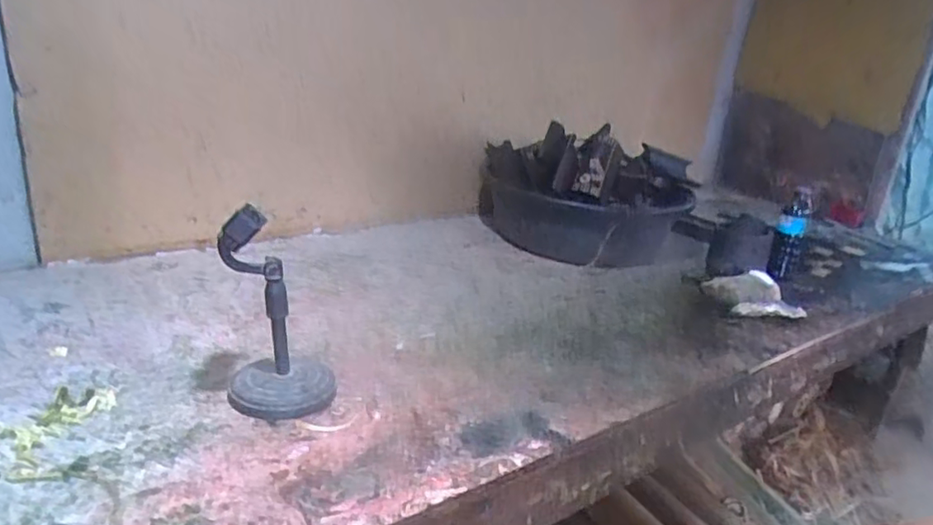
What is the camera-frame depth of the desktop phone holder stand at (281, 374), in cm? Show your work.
Edges: (225, 221), (310, 415)
Real size across the line of sight ≈ 21.6 cm
Apparent size = √((310 − 225)² + (415 − 221)²) = 212 px
Focal length ≈ 620 px
Depth = focal length × real size / apparent size = 620 × 21.6 / 212 = 63.2 cm
